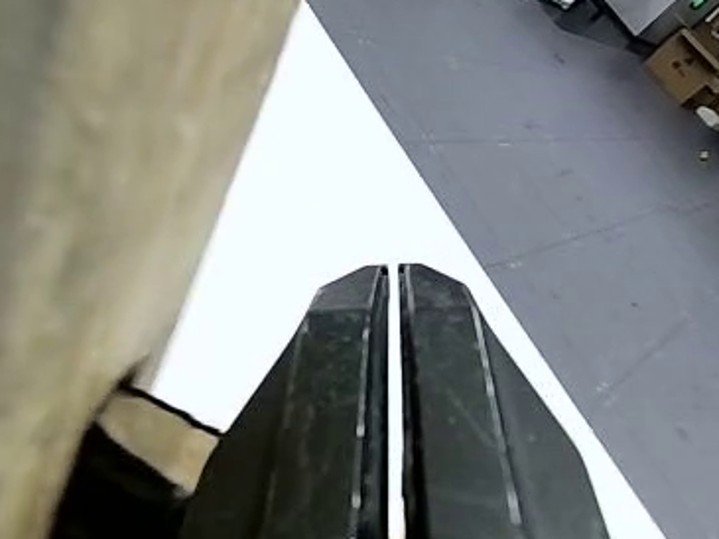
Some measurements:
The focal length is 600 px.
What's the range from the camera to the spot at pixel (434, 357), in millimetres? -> Approximately 67 millimetres.
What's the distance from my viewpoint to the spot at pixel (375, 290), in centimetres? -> Close to 8.0 centimetres.
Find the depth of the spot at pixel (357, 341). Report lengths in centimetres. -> Somewhere near 7.0 centimetres.
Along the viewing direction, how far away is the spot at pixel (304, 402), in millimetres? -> Its depth is about 64 millimetres.
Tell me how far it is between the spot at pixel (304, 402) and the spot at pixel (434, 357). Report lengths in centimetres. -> 1.5 centimetres
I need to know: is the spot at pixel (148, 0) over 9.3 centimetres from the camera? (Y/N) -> N
